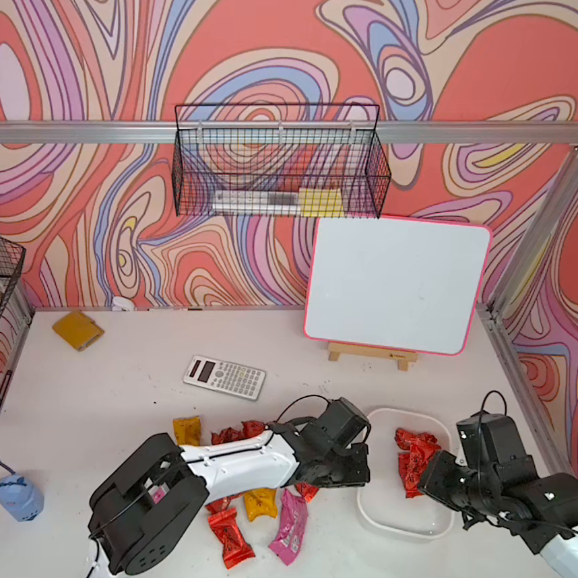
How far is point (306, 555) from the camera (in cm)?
86.1
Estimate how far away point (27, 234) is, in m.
1.094
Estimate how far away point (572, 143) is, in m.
0.918
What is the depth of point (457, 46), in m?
0.830
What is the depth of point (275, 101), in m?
0.903
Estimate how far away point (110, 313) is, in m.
1.222
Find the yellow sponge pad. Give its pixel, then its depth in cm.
(76, 328), 118.1 cm
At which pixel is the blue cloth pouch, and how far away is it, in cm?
(24, 502), 85.7 cm
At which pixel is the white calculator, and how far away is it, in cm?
(216, 376), 108.2 cm
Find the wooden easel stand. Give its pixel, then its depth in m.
(404, 360), 1.068 m
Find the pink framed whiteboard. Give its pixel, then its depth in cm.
(403, 283), 104.2 cm
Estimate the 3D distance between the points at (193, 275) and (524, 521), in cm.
86.6
